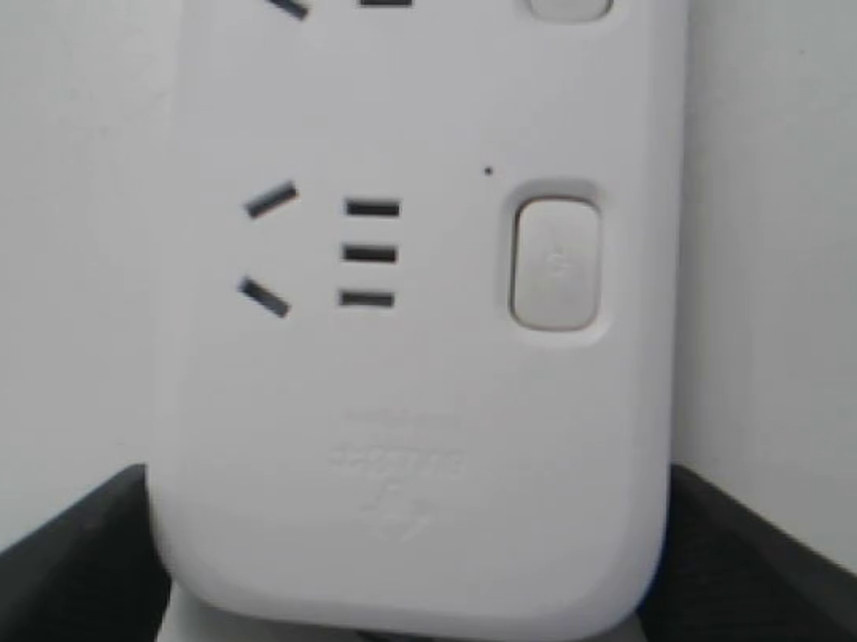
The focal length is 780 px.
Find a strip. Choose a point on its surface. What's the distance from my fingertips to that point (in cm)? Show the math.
Where the fingertips would meet: at (411, 554), depth ~ 12.0 cm
Strip: at (404, 398), depth ~ 10.3 cm
Forward = object depth - fingertip depth = 10.3 - 12.0 = -1.7 cm
Right of the fingertips ~ -0.1 cm
Down from the fingertips ~ -2.5 cm
Total distance = sqrt(forward**2 + right**2 + down**2) = sqrt((-1.7)**2 + (-0.1)**2 + (-2.5)**2) = 3.0 cm
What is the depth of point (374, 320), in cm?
10.4
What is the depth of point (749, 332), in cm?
12.7
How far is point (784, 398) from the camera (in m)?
0.126
